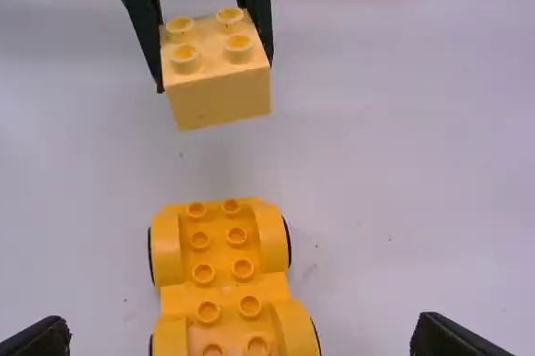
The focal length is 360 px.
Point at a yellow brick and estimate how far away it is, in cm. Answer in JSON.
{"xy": [216, 68], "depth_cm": 10.6}
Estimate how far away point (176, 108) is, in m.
0.110
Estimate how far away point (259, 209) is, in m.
0.161
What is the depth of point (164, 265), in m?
0.146
